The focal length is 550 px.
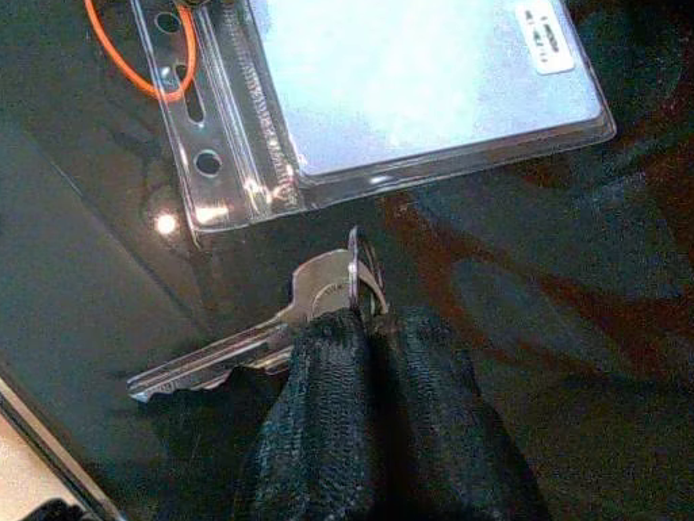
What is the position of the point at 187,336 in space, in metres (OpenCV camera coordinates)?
(-0.033, 0.016, 0.110)

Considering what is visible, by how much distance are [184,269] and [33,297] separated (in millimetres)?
30

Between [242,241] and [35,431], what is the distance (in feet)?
0.181

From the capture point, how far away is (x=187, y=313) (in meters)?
0.112

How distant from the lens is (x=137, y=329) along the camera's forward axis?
0.107 m

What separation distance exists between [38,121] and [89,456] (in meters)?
0.071

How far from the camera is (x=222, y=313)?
0.376 ft

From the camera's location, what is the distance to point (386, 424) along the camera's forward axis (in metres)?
0.068

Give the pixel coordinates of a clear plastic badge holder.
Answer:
(390, 81)

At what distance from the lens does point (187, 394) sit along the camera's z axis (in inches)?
4.24

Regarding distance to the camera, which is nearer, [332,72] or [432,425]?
[432,425]

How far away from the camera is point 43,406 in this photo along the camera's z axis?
9.8cm

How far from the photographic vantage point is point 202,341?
0.364 ft

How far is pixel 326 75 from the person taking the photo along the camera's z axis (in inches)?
4.60

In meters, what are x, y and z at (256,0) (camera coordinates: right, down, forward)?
(-0.019, -0.055, 0.117)

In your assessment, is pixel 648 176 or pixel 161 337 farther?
pixel 648 176

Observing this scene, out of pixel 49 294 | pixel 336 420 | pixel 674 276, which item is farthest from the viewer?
pixel 674 276

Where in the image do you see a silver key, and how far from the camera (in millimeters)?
(242, 351), 108 millimeters

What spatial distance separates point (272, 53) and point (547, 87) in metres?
0.065
